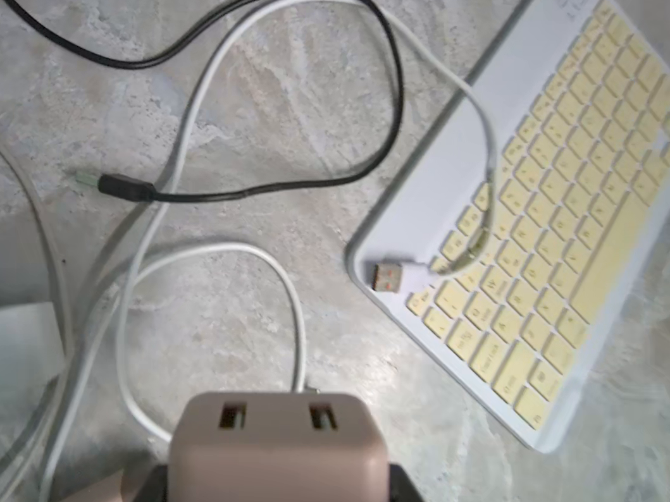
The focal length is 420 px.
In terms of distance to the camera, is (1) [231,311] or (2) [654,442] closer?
(1) [231,311]

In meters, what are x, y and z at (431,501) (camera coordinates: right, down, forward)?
(0.045, 0.116, 0.222)

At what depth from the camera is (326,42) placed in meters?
0.220

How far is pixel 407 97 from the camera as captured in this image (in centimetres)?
23.7

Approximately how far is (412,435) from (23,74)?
23.8cm

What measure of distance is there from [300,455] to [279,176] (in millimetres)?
146

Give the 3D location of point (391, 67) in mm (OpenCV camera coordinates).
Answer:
(28, -92, 234)

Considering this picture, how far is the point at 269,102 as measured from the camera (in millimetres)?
205

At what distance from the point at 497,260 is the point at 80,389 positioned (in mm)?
213

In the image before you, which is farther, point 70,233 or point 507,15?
point 507,15

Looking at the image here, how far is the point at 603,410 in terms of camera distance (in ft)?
0.887

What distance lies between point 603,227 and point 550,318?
0.066 m

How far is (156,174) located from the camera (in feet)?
0.598

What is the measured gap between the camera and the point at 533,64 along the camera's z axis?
0.267 m

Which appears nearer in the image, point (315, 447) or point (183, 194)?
point (315, 447)

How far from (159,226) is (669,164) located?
31.3cm

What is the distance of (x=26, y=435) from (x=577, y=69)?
0.344m

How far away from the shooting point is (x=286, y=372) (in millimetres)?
198

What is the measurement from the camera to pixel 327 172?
0.215 m

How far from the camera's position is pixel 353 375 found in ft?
0.693

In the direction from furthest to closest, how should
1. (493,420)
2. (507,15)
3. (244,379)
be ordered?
1. (507,15)
2. (493,420)
3. (244,379)

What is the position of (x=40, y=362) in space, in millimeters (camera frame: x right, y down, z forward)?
(-95, 34, 124)

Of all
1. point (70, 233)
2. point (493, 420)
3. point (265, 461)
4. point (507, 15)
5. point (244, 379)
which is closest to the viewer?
point (265, 461)
